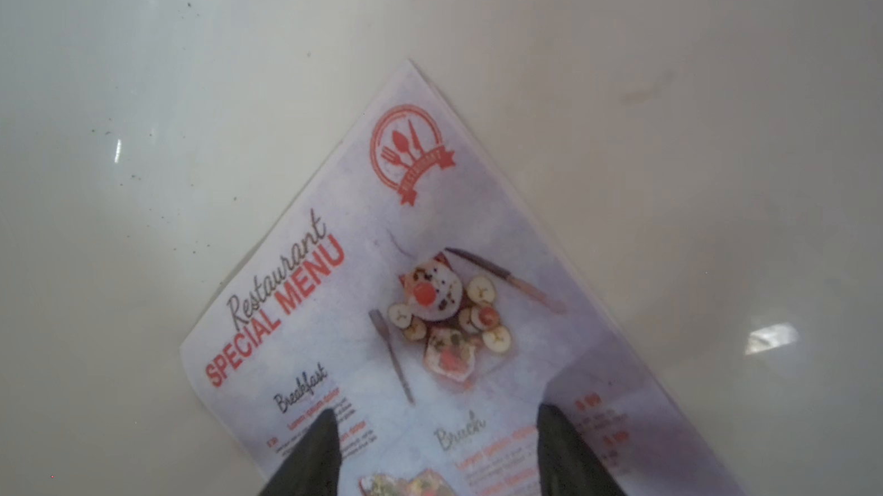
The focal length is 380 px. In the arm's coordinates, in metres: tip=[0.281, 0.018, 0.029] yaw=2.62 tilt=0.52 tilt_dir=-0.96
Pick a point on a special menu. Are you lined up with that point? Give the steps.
Special menu: pixel (421, 234)
Where the gripper would land: (465, 397)
Offset right in the picture ≈ -0.015 m
Offset up in the picture ≈ 0.044 m
Picture right, in the arm's axes = (cos(yaw), sin(yaw)) = (cos(2.62), sin(2.62)) = (-0.867, 0.498)
Picture up, in the arm's axes = (-sin(yaw), cos(yaw)) = (-0.498, -0.867)
Move = offset right * picture right + offset up * picture up = -0.015 * (-0.867, 0.498) + 0.044 * (-0.498, -0.867) = (-0.009, -0.046) m
New position = tip + move = (0.281, 0.018) + (-0.009, -0.046) = (0.272, -0.028) m
Length of the move = sqrt((-0.009)^2 + (-0.046)^2) = 0.047 m
Lined up (within 0.02 m)? 0.047 >= 0.02, so no
